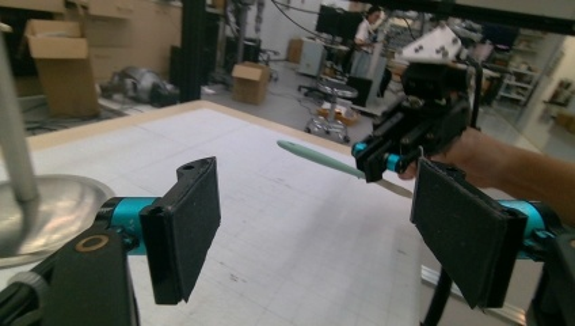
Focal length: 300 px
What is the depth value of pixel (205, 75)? Pixel (205, 75) sits about 3.41 m away.
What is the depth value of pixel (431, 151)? Pixel (431, 151) sits about 0.27 m away.
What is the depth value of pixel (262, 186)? Pixel (262, 186) sits about 0.42 m away.
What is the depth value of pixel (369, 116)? Pixel (369, 116) sits about 3.45 m away.
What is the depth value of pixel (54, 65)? Pixel (54, 65) sits about 1.76 m away.
